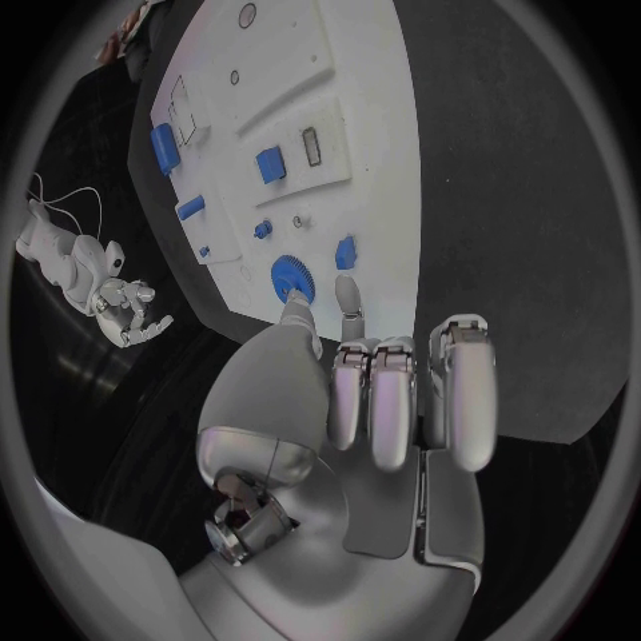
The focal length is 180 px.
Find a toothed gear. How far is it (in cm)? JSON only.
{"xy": [287, 273], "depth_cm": 20.5}
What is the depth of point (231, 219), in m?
0.215
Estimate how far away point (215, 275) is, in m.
0.334
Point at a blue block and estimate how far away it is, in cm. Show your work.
Location: (270, 160)
Edge pixels: (266, 149), (276, 180)
Apparent span = √((276 - 266)² + (180 - 149)²) = 33 px
Actual span ≈ 2.3 cm
Distance = focal length · actual span / apparent span = 180 · 2.3 / 33 = 12.5 cm
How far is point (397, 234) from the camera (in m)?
0.131
